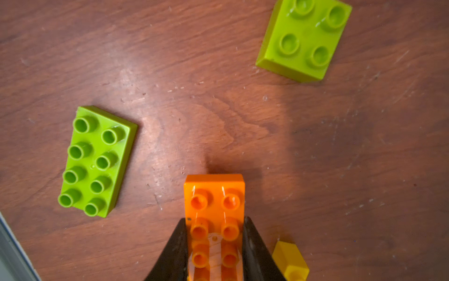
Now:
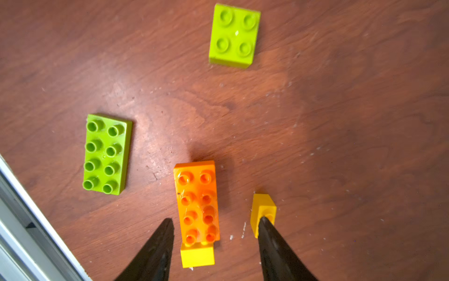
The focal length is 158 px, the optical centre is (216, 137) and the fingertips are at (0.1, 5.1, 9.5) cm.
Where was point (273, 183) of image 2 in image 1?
[303, 233]
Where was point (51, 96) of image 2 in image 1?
[32, 71]
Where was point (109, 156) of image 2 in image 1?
[99, 169]
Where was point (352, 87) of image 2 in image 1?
[434, 132]
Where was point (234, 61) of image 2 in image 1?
[299, 71]
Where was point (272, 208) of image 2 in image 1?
[303, 270]
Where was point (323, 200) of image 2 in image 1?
[360, 262]
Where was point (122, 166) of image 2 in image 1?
[115, 181]
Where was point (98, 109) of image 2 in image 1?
[95, 100]
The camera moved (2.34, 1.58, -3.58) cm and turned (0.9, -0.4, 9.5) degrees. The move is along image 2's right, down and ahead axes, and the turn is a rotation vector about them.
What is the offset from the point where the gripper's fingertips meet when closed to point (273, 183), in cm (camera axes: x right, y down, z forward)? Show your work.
In image 1: (303, 233)
Lens distortion: small
Corrected for the turn = (303, 233) rotated by (-0.9, 0.4, -9.5) degrees = (320, 221)
Parallax in x = 320 − 273 = 47 px
Pixels from centre = 320 − 216 = 104 px
Depth = (focal length × move right − pixels from centre × move ahead) ÷ parallax = (158 × 2.34 − 104 × (-3.58)) ÷ 47 = (369.72 − (-372.32)) ÷ 47 = 742.04 ÷ 47 = 15.8 cm
Right of the camera ≈ 5.6 cm
Down from the camera ≈ 4.3 cm
Offset = (right, down, depth) − fingertips = (5.6, 4.3, 15.8) − (0.1, 5.1, 9.5) = (5.5, -0.8, 6.3) cm
Would closing now pinch that exact spot? no
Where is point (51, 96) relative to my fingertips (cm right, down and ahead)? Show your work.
In image 1: (32, 71)
Lens distortion: small
Corrected for the turn = (32, 71) rotated by (-0.9, 0.4, -9.5) degrees = (27, 105)
Parallax in x = 27 − 51 = -24 px
Pixels from centre = 27 − 216 = -189 px
Depth = (focal length × move right − pixels from centre × move ahead) ÷ parallax = (158 × 2.34 − (-189) × (-3.58)) ÷ (-24) = (369.72 − 676.62) ÷ (-24) = -306.9 ÷ (-24) = 12.8 cm
Right of the camera ≈ -13.4 cm
Down from the camera ≈ -3.1 cm
Offset = (right, down, depth) − fingertips = (-13.4, -3.1, 12.8) − (0.1, 5.1, 9.5) = (-13.5, -8.2, 3.3) cm
Would closing now pinch that exact spot? no
